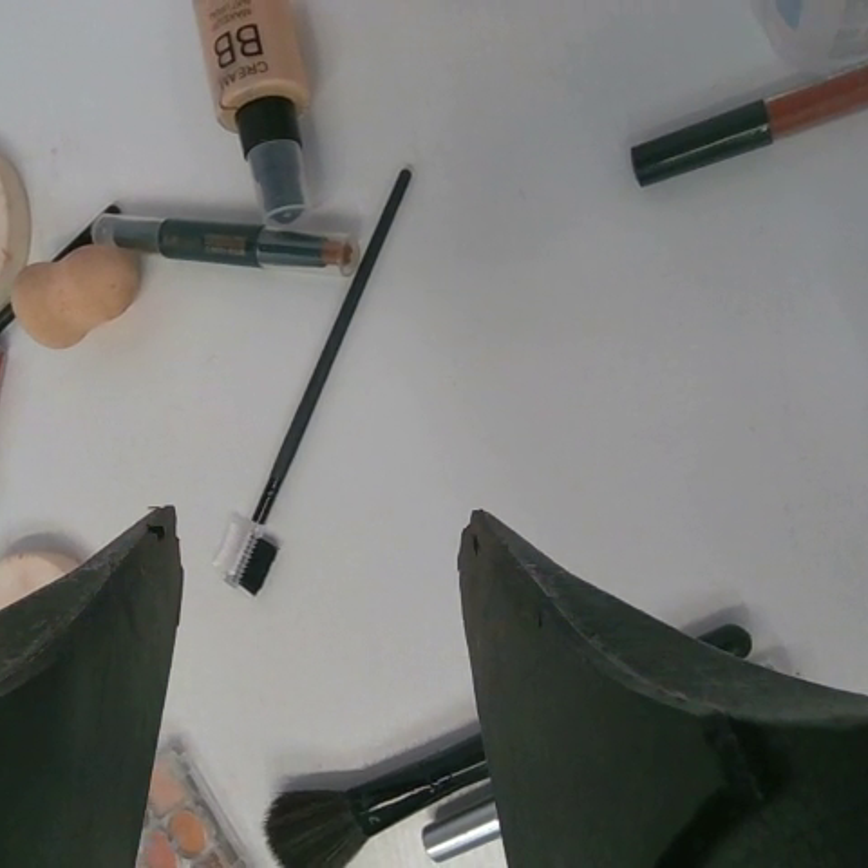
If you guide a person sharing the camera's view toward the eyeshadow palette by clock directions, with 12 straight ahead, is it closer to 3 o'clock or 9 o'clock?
9 o'clock
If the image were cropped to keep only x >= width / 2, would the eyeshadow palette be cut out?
yes
